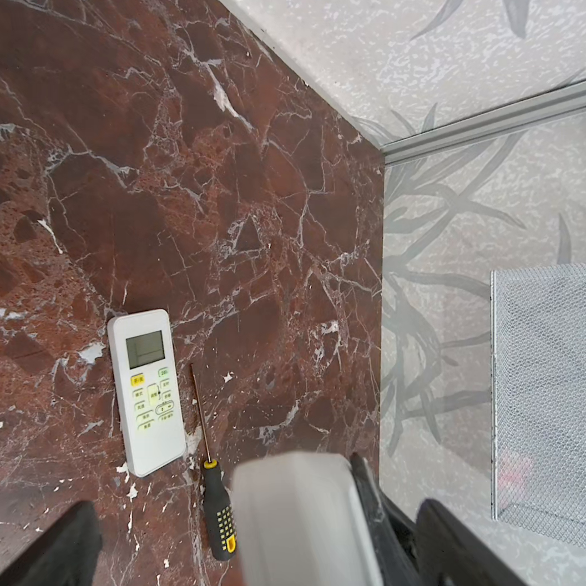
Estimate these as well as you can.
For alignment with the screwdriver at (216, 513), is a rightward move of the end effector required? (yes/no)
no
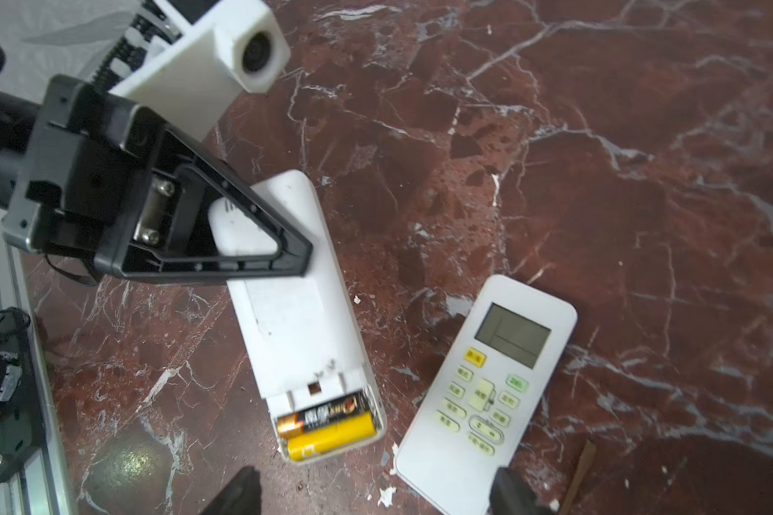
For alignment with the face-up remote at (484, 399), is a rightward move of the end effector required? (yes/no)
yes
